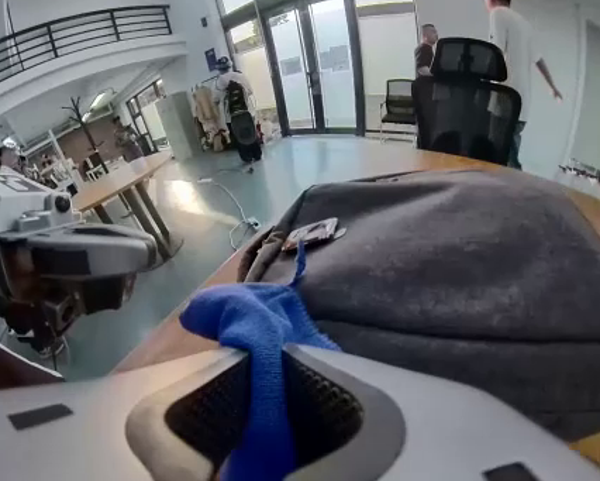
[request] Can you tell how far the cloth at (258, 336) is from the camera (centimetres)? Leave out the unit.
[reply] 10.1
[request] Need the farther of the spot at pixel (450, 165) and the spot at pixel (362, 59) from the camera.
[reply] spot at pixel (362, 59)
[request] depth check: the spot at pixel (331, 192) beyond the spot at pixel (441, 223)? Reply YES or NO.
[reply] YES.
[request] Give me the direct distance from the spot at pixel (362, 59) to the cloth at (258, 336). Answer in centimetres. Leave out the unit.
[reply] 421.8
[request] Work out how far the spot at pixel (161, 68) is from the camera's viewpoint. Answer in centimetres. Leave out the unit.
[reply] 388.7
[request] The spot at pixel (90, 330): less than 80 centimeters from camera? Reply YES or NO.
[reply] NO.
[request] So how far is the spot at pixel (450, 165) from the spot at pixel (90, 330) (centimetres)? Leave out the unit.
[reply] 225.0
